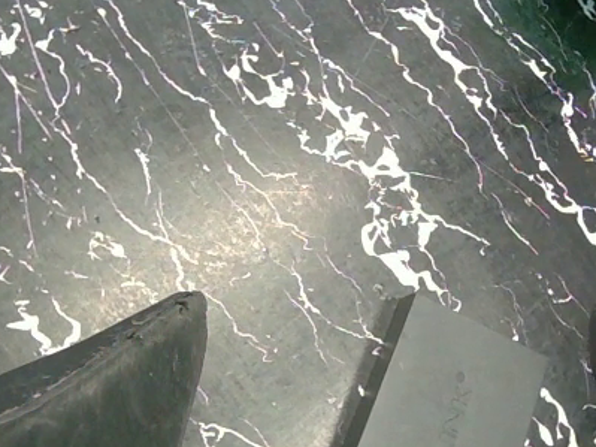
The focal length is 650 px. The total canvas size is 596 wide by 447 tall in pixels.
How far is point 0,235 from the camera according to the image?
14.24 inches

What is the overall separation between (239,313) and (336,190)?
0.321 feet

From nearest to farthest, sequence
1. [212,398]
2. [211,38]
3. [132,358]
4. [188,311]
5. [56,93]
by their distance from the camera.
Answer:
[132,358], [188,311], [212,398], [56,93], [211,38]

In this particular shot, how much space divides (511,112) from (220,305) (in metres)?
0.25

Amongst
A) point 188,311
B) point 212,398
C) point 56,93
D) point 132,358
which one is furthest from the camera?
point 56,93

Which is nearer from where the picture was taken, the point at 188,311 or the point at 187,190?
the point at 188,311

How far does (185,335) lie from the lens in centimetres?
14.3

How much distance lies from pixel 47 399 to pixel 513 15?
1.566 ft

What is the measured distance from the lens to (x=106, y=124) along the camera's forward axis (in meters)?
0.39

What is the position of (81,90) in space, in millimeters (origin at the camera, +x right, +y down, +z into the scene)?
(-120, -76, 392)

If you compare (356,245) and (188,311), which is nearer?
(188,311)

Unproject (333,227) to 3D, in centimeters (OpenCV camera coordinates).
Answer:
(2.4, 0.3, 40.4)

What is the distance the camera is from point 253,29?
42.7 centimetres

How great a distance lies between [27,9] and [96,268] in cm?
15.6

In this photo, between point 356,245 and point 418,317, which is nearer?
point 418,317

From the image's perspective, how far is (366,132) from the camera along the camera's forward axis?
42.7 cm

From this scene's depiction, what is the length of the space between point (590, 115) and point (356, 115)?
195 millimetres

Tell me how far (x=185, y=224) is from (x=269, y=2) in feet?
0.53

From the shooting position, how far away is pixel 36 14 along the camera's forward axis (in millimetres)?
398

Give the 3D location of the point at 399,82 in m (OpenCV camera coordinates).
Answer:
(0.071, -0.097, 0.443)

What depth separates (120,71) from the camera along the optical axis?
40.0cm

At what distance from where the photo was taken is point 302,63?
42.9cm

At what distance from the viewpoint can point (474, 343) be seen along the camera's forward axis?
0.38 metres
